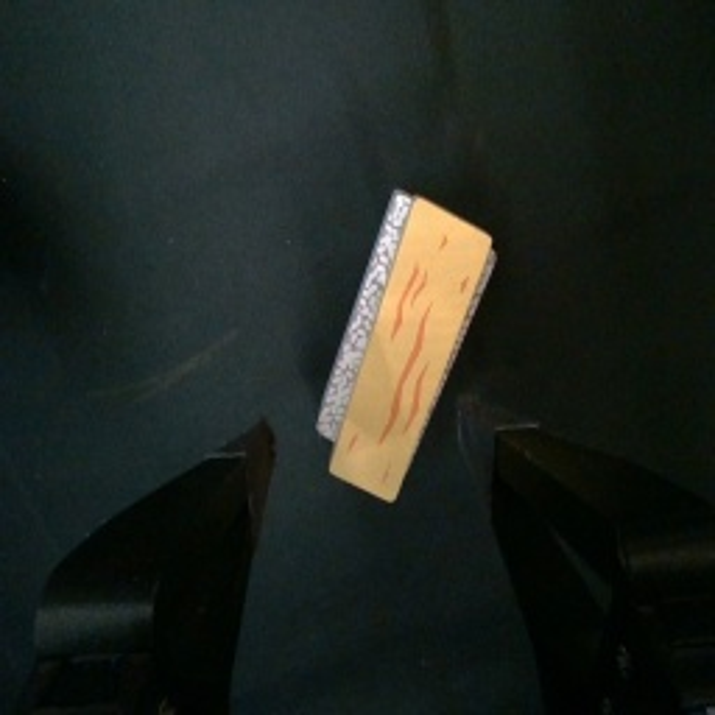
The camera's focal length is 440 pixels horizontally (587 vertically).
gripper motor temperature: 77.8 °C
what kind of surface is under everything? a plain, dark surface
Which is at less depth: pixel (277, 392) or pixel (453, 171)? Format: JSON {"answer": "pixel (453, 171)"}
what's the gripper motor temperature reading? 77.8 °C
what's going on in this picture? a yellow block with orange streaks and a speckled grey-white layer under it lies between two black gripper fingers.
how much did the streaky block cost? can't tell from a photo
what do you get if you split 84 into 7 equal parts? each part is 12.
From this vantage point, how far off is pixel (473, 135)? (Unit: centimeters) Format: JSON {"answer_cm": 15.1}
